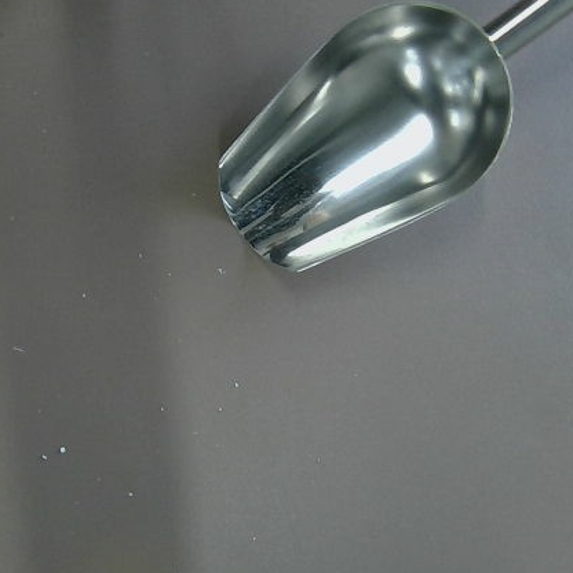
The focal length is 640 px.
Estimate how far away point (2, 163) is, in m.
0.342
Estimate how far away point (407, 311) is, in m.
0.345
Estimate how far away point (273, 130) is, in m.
0.313
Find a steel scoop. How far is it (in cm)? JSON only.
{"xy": [371, 135], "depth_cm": 31.2}
